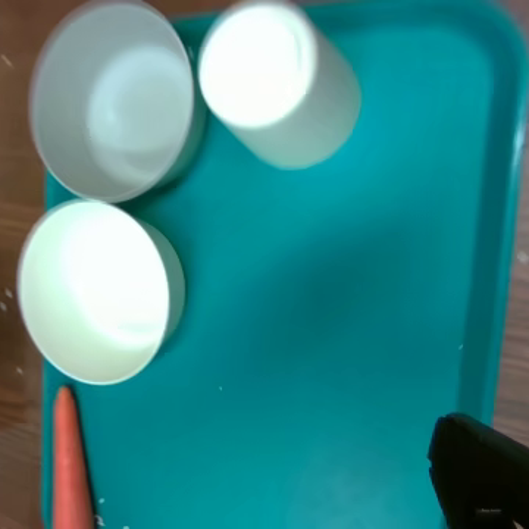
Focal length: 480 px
If a wiper moved rightward across the whole photo, which would it pass later, the carrot or the white cup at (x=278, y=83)?

the white cup

Would a depth camera at this viewpoint give the white cup a lesser depth reading than the carrot?

yes

Quick one, camera's view: which side of the carrot is farther from the gripper, right or left?

left

If the carrot and the white cup were lined up directly in front of the lens without changing how far each is from it, which would stay fully visible, the white cup or the carrot?

the white cup

Taking image rows numbered from the top, is the row of the carrot minus the row of the white cup positive or negative?

positive

